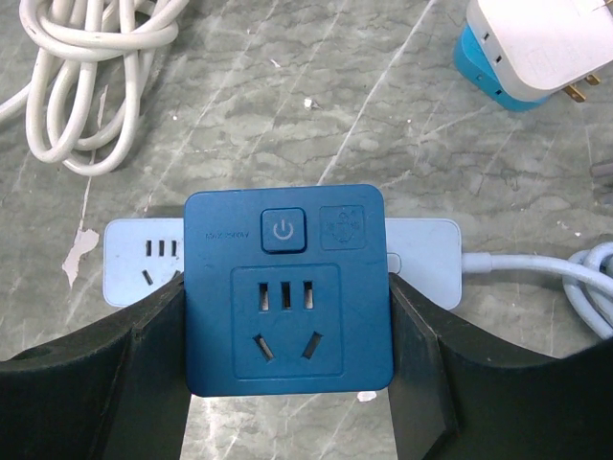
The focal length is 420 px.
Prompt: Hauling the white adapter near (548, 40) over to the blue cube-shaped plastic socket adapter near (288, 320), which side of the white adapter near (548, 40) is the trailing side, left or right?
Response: Right.

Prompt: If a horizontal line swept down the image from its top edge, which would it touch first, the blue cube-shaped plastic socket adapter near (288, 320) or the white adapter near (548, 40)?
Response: The white adapter.

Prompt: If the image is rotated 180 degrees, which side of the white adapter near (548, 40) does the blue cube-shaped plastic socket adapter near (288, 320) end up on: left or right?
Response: Right.

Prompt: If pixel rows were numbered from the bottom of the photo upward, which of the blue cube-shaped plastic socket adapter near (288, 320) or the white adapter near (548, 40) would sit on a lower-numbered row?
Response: The blue cube-shaped plastic socket adapter.

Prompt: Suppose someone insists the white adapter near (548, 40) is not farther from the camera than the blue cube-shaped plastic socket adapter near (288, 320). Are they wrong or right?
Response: Wrong.

